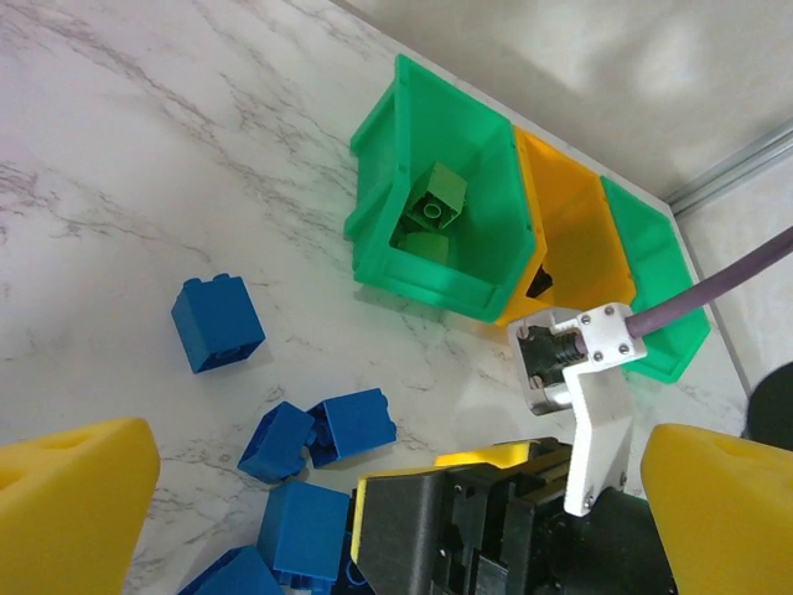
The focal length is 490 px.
Operator: Of the blue brick at pixel (213, 312) and the green container at pixel (425, 123), which lies nearer to the camera?
Robot: the blue brick
Operator: Before the grasp: does the green container at pixel (425, 123) fit within a 110 millimeters grip aperture? Reply YES or NO.
Robot: NO
Operator: How far into the scene is the yellow container at pixel (579, 251), counting from the camera?
Robot: 468 millimeters
